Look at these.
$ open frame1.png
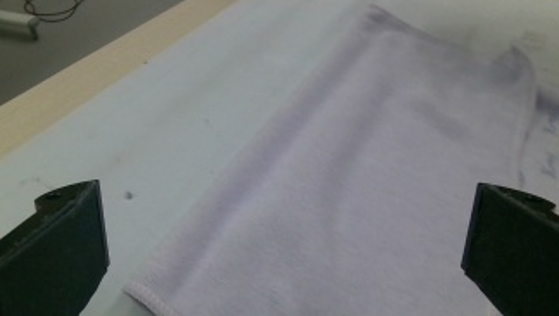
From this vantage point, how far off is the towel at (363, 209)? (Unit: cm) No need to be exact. 24
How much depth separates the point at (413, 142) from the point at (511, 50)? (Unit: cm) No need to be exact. 11
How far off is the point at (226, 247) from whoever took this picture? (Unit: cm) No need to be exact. 21
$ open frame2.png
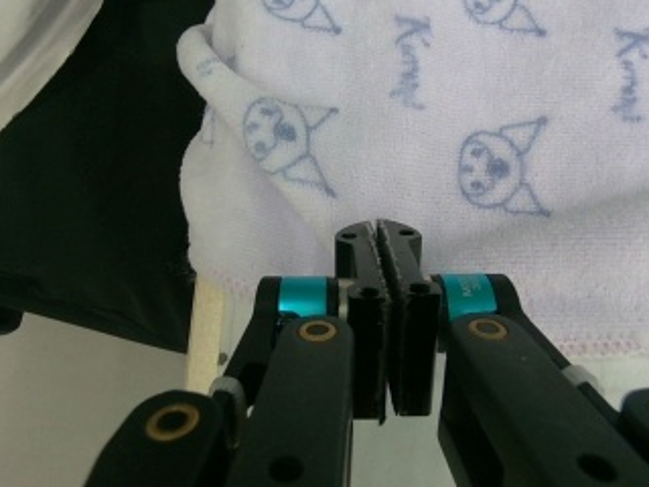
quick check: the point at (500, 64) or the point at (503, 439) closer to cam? point at (503, 439)
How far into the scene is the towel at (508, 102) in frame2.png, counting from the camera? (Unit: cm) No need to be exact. 12
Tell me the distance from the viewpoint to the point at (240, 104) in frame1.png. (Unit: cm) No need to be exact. 30
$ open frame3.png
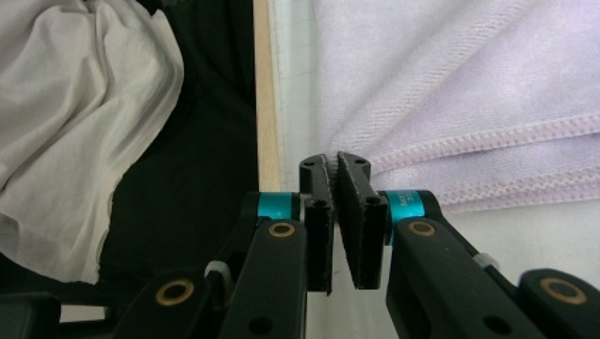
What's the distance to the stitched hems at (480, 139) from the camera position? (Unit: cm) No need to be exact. 11
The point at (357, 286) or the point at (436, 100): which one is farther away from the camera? point at (436, 100)
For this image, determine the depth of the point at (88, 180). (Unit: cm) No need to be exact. 29
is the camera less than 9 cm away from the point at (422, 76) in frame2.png No
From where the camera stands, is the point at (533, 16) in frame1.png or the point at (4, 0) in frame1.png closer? point at (533, 16) in frame1.png
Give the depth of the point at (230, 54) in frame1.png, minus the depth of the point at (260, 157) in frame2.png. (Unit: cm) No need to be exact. 24
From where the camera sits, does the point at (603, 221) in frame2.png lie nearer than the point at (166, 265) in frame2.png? Yes
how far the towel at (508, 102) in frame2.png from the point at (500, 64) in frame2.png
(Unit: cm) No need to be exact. 1
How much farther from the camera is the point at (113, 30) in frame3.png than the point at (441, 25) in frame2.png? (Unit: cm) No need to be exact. 21
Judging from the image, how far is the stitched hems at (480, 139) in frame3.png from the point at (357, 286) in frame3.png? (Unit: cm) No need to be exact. 7
